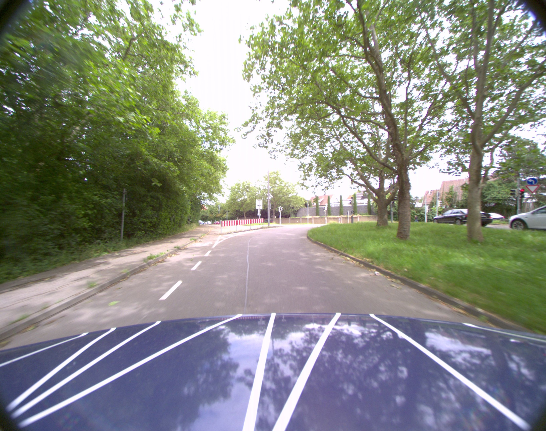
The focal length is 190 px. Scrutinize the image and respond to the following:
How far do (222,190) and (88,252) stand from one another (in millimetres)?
28177

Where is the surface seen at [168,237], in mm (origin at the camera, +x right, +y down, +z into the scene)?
(-7829, 1468, 14187)

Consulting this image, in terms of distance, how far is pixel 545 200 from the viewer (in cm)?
3262

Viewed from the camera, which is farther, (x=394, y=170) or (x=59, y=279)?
(x=394, y=170)

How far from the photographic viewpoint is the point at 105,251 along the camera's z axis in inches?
302

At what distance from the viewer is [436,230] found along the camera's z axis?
10925 mm

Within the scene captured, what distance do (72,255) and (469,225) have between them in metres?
14.5

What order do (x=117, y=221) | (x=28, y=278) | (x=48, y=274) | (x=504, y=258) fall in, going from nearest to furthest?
(x=28, y=278)
(x=48, y=274)
(x=504, y=258)
(x=117, y=221)

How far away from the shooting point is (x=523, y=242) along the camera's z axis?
7048mm

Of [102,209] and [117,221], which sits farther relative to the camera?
[117,221]

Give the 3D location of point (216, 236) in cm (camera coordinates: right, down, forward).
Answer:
(-494, 164, 1633)

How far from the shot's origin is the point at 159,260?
6941mm

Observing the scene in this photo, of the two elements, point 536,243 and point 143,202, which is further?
point 143,202

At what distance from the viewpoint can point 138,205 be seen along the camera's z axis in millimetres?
10670

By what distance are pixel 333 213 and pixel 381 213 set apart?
40.3m

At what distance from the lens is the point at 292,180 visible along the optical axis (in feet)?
156

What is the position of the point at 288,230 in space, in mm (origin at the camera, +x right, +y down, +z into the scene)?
(1503, 1282, 19366)

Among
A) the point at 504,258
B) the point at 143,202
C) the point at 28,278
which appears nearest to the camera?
the point at 28,278

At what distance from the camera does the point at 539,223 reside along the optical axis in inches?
378

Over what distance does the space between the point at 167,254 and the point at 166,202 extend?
798cm

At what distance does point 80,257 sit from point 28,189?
255 cm

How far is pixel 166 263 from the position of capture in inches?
273

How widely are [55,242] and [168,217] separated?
24.8ft
